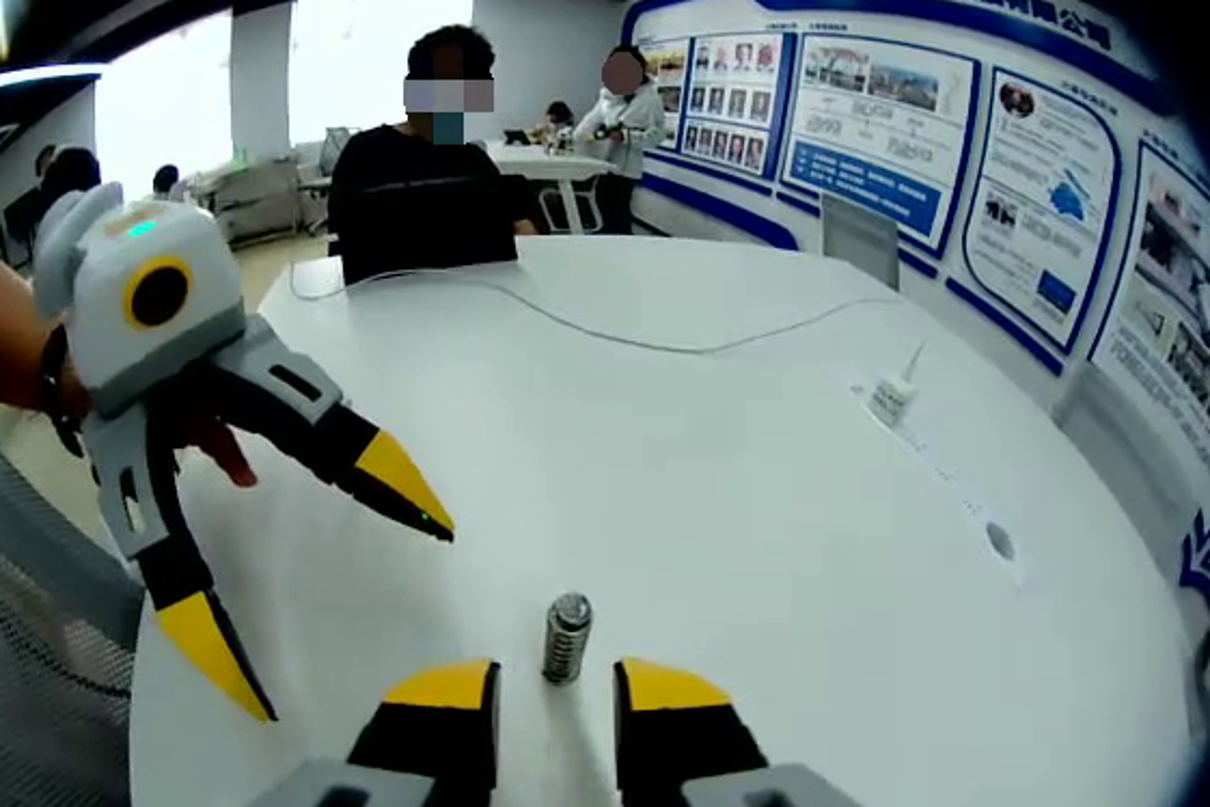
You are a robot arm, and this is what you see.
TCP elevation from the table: 60 millimetres
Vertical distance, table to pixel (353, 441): 82 millimetres
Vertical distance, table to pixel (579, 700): 0 millimetres
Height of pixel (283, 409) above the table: 94 millimetres
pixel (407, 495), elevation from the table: 69 millimetres
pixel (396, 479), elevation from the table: 73 millimetres
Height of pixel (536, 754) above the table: 0 millimetres
